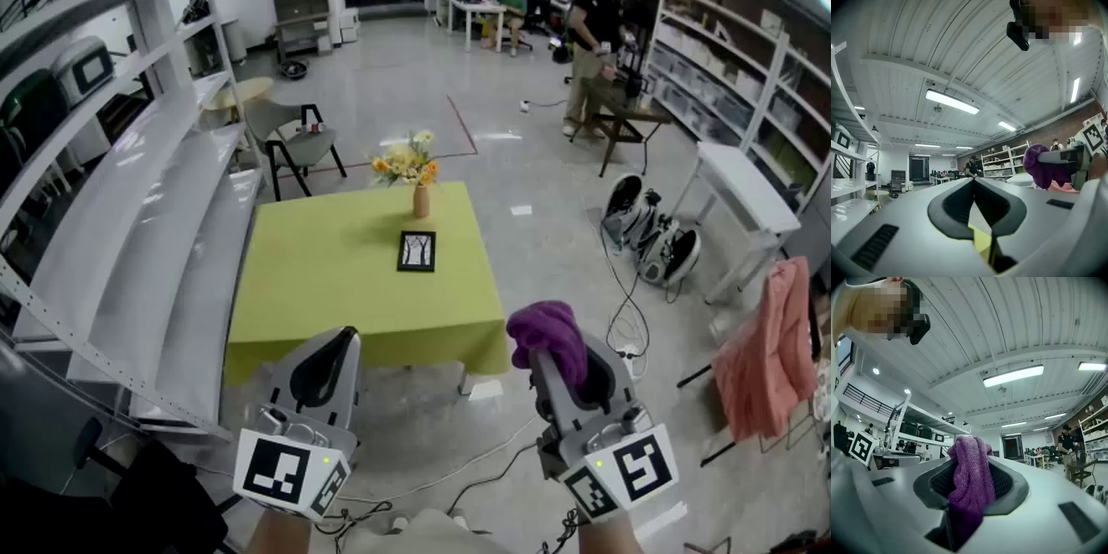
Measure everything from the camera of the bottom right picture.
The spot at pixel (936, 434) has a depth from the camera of 1.54 meters.
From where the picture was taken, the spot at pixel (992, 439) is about 5.56 meters away.
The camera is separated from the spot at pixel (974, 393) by 2.46 meters.
